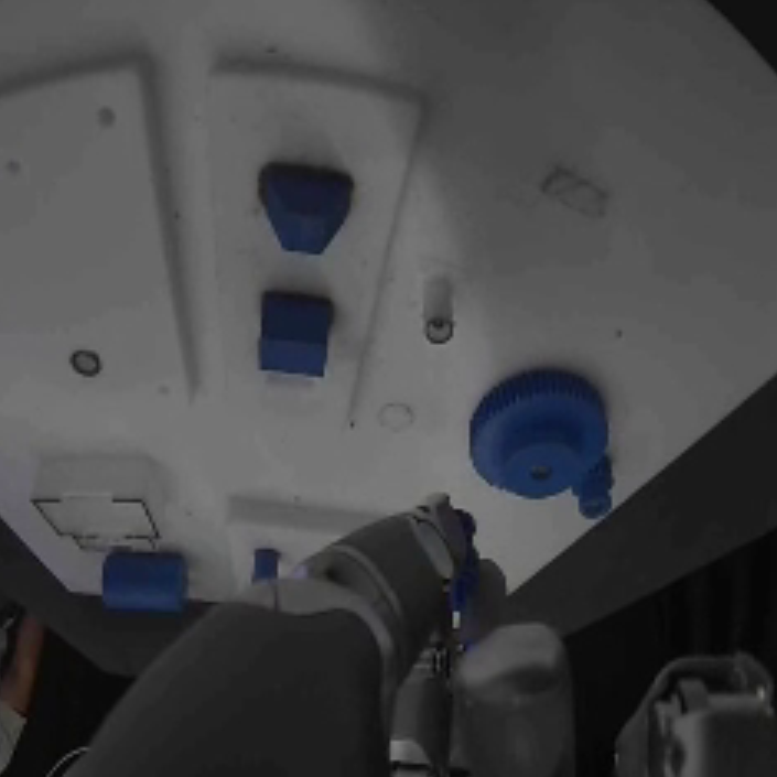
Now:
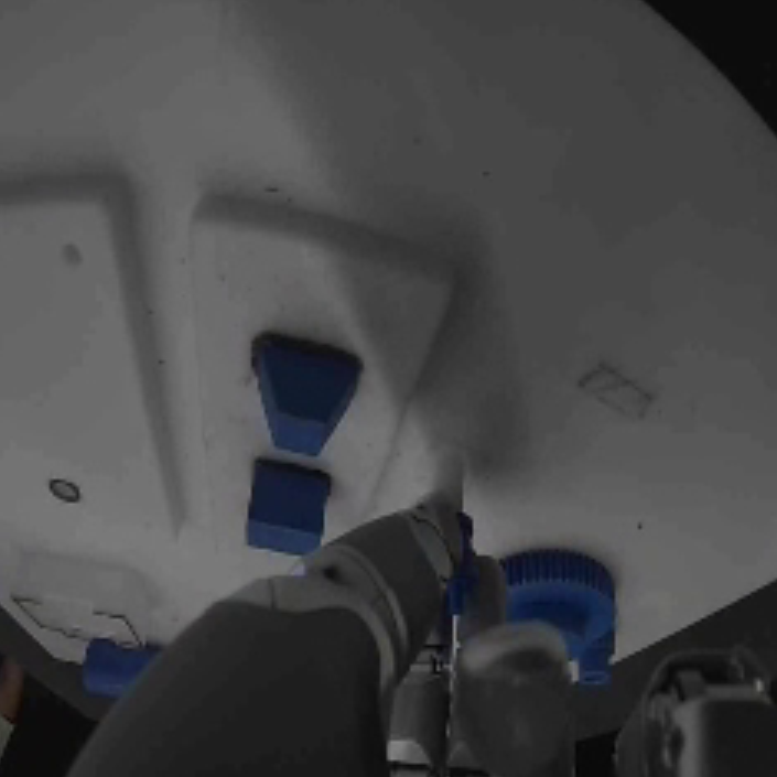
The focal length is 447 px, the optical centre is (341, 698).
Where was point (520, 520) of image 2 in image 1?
[506, 338]
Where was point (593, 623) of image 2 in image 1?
[588, 441]
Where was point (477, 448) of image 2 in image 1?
[459, 265]
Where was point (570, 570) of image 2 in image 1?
[559, 387]
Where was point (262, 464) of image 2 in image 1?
[270, 297]
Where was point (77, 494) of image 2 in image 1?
[98, 364]
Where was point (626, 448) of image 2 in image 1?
[593, 250]
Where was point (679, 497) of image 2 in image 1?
[651, 299]
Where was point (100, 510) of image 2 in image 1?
[119, 382]
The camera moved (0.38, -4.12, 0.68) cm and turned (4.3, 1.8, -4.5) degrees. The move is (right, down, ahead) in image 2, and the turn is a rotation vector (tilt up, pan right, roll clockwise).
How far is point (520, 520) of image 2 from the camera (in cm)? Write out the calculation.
Match in image 1: (506, 338)
Lens distortion: too large to triangulate
Estimated depth ~ 13.8 cm
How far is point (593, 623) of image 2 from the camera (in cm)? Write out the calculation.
Match in image 1: (588, 441)
Lens distortion: too large to triangulate
Estimated depth ~ 16.0 cm
